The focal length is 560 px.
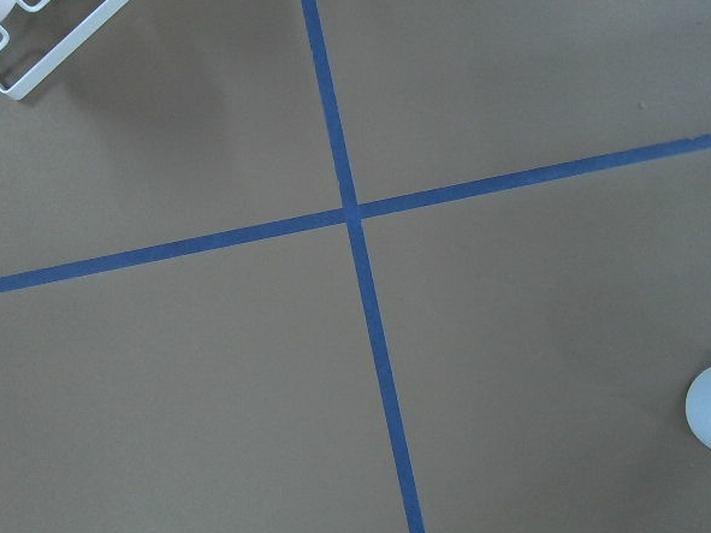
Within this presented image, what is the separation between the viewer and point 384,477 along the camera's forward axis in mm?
363

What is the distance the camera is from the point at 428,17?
0.378 meters

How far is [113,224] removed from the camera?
371 millimetres

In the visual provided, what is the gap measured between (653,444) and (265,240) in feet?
0.947

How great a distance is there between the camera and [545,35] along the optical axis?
0.378m

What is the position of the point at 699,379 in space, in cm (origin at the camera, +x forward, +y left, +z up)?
(36.1, -22.4, -7.4)

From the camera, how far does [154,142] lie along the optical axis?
1.224 ft

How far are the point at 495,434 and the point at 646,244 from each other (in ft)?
0.529

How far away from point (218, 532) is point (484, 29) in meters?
0.376

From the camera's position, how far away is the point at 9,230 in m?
0.370

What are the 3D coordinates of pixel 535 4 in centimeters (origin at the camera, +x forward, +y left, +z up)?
(37.9, -12.2, 17.8)

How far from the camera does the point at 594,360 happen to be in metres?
0.367

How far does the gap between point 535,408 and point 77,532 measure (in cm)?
30.9

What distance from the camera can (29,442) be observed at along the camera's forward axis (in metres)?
0.363

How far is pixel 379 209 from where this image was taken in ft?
1.219

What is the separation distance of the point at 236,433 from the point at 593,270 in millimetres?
258

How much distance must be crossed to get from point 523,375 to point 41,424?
317 mm

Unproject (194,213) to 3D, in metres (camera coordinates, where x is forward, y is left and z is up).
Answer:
(0.371, 0.107, 0.035)
